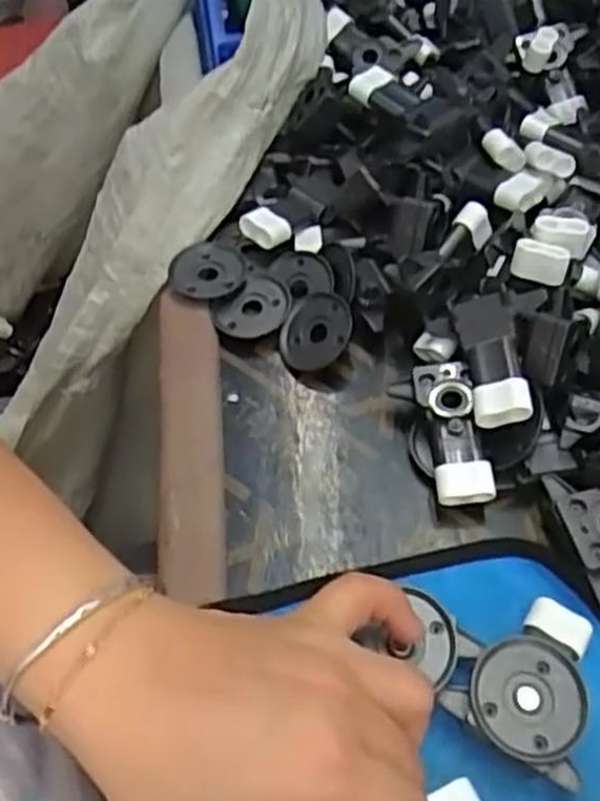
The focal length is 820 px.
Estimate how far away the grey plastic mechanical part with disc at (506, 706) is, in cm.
32.0
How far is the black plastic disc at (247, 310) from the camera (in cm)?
42.9
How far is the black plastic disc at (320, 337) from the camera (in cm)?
42.1
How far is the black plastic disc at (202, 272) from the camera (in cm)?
43.8
